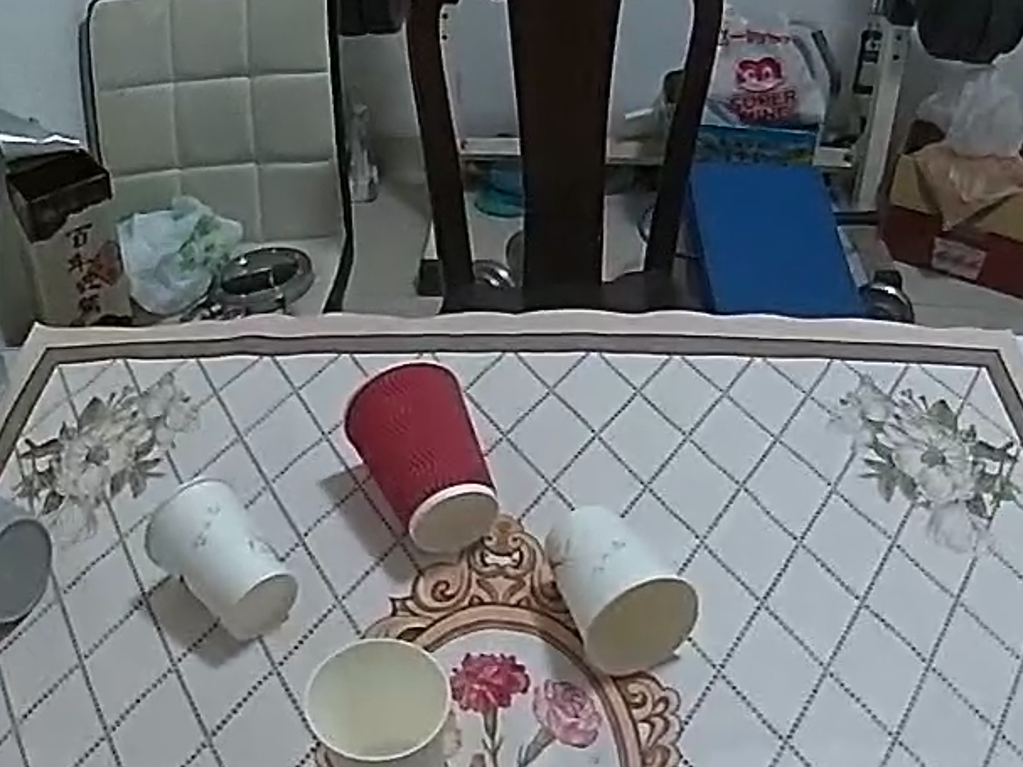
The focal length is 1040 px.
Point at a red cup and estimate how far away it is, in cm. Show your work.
Position in the image: (413, 439)
Edges: (382, 373), (477, 540)
Apparent span = √((477 − 382)² + (540 − 373)²) = 192 px
True span ≈ 12.9 cm
Depth = focal length × true span / apparent span = 1040 × 12.9 / 192 = 69.9 cm
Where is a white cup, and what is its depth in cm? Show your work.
Position in the image: (629, 606)
Edges: (549, 530), (672, 653)
Apparent span = √((672 − 549)² + (653 − 530)²) = 174 px
True span ≈ 10.6 cm
Depth = focal length × true span / apparent span = 1040 × 10.6 / 174 = 63.4 cm
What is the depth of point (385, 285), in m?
2.166
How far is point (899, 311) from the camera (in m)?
2.063
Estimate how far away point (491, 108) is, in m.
2.463
